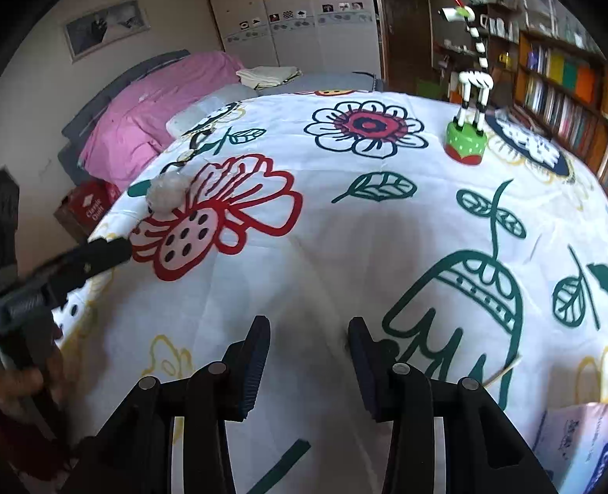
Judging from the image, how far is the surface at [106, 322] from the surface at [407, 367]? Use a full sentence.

As the crow flies, the surface at [106, 322] to the surface at [407, 367] is 0.243 m.

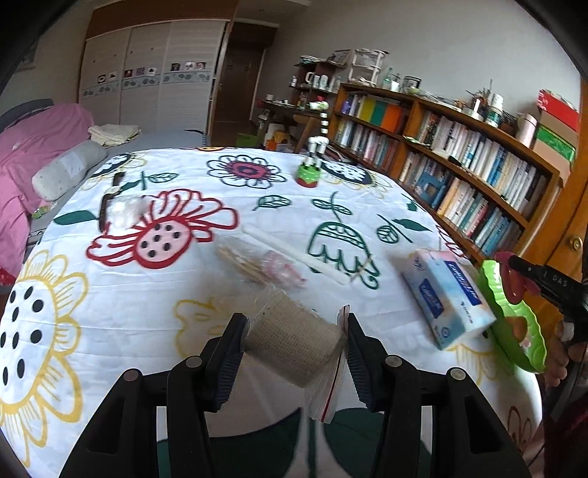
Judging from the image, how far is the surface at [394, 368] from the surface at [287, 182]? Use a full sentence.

As the crow flies, the surface at [394, 368] to the surface at [287, 182] is 0.381 m.

